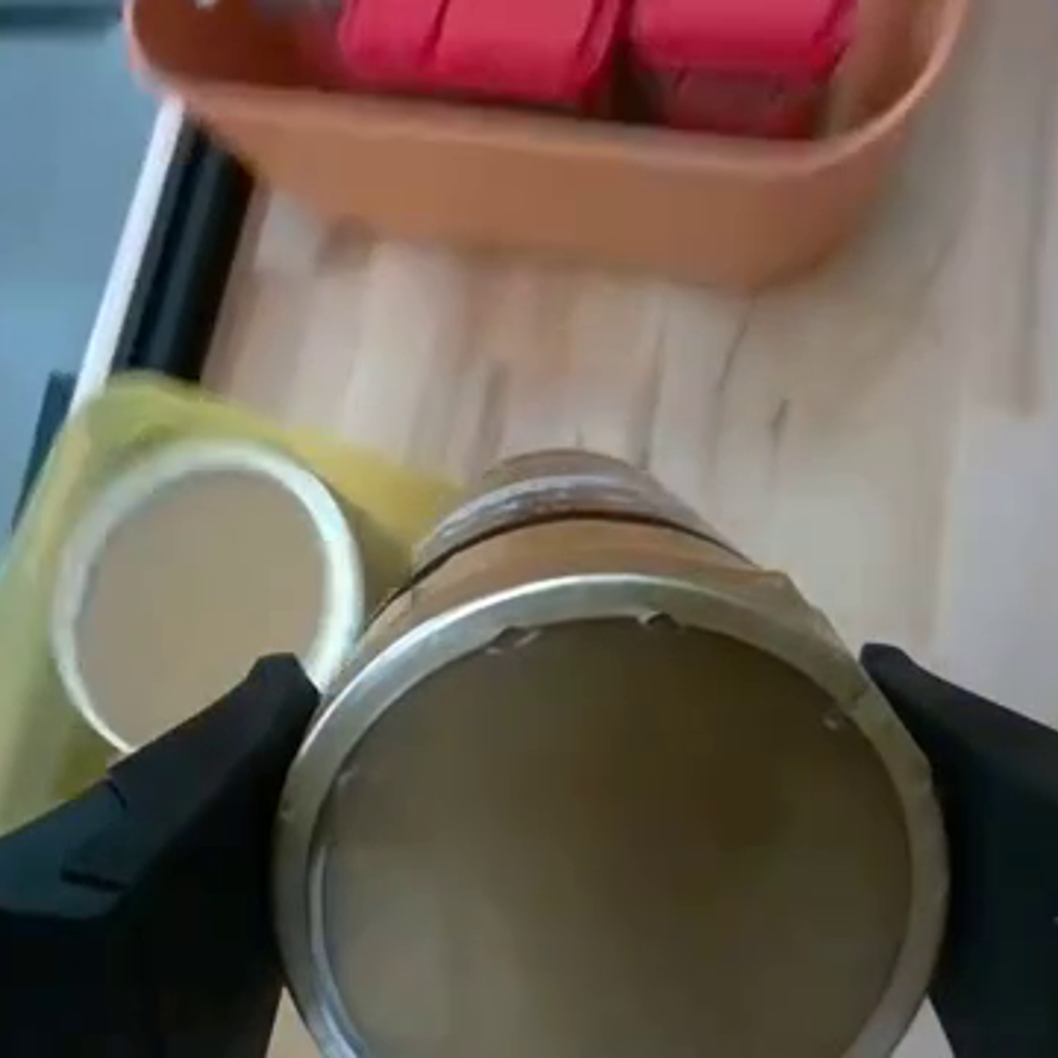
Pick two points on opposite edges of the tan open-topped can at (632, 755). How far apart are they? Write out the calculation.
Real size: about 5.2 cm
Edges: (301, 755), (918, 755)
Apparent size = 918 - 301 = 617 px
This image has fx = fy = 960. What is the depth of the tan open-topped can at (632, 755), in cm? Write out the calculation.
Depth = focal length * real size / apparent size = 960 * 5.2 / 617 = 8.1 cm
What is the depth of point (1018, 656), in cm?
23.9
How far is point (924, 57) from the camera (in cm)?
20.2
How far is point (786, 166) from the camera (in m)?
0.214
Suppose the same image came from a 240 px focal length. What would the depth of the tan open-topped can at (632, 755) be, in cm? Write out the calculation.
Depth = focal length * real size / apparent size = 240 * 5.2 / 617 = 2.0 cm
